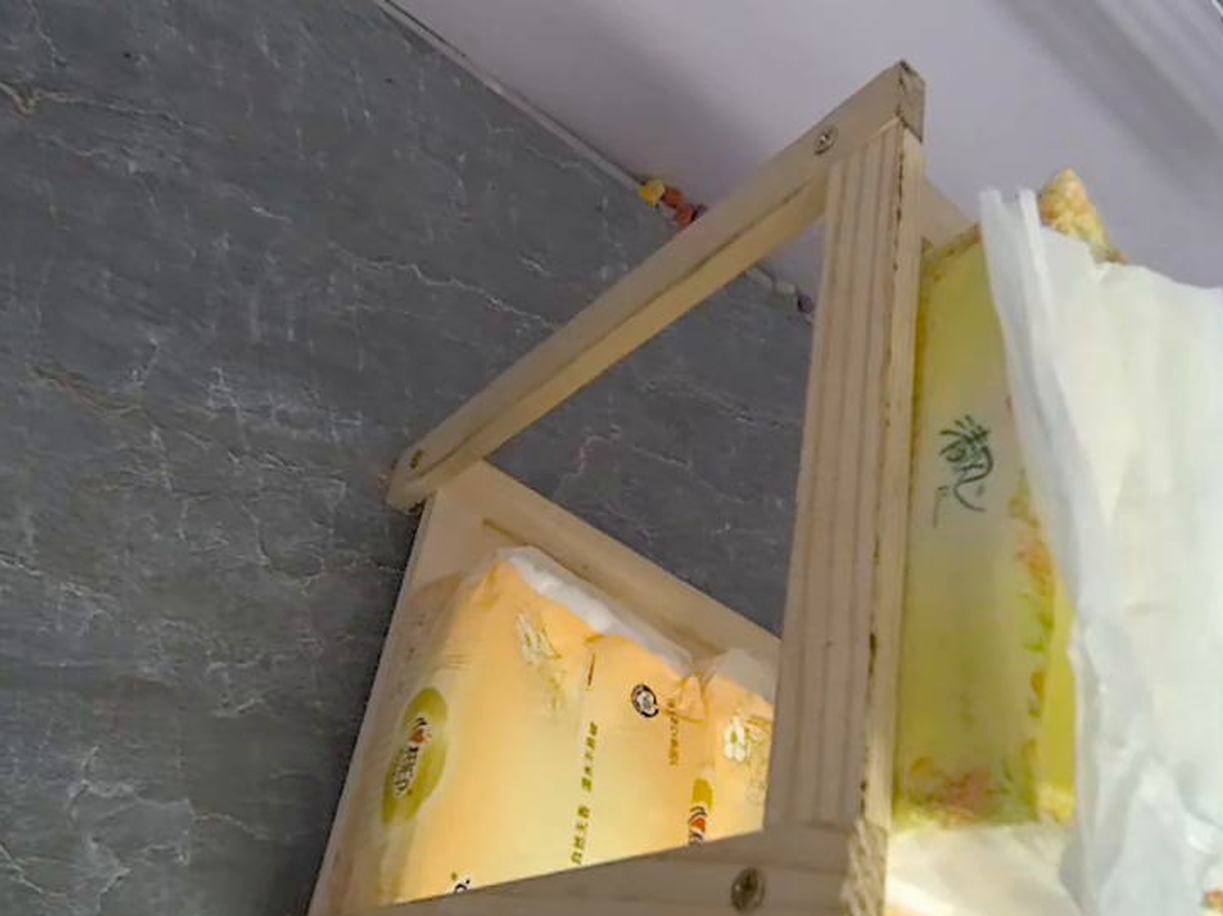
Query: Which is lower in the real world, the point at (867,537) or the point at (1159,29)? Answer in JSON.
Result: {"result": "point at (1159,29)"}
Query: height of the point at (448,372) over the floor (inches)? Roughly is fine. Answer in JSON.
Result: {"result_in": 0}
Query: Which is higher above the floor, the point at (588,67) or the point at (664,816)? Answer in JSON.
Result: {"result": "point at (664,816)"}
